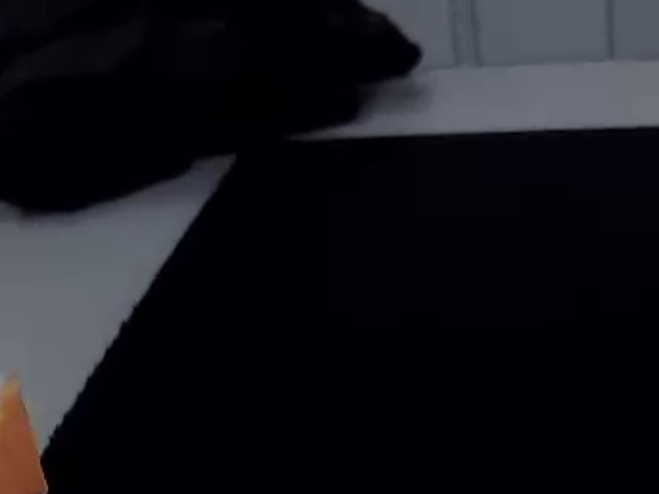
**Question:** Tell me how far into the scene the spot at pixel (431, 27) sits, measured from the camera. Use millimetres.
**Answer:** 3632 mm

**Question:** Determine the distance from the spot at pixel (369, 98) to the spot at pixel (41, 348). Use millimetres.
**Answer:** 514 mm

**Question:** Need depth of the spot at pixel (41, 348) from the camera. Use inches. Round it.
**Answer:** 26 in

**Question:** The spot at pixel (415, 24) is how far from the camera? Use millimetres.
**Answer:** 3640 mm

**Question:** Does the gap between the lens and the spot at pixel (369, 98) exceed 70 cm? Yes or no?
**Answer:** yes

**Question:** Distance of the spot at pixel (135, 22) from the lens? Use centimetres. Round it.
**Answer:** 85 cm

